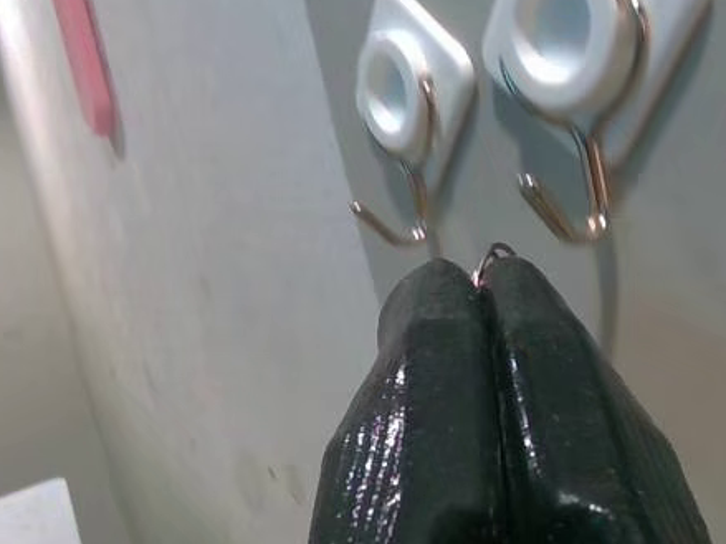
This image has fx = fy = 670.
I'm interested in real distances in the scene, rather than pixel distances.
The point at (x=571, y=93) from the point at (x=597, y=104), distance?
0.5 centimeters.

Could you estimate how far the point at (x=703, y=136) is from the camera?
9.4 centimeters.

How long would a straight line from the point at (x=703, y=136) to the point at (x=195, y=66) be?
28.1 centimeters.

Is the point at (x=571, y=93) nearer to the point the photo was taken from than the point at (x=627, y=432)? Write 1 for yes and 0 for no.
0

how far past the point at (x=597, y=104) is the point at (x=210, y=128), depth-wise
22.9 centimeters.

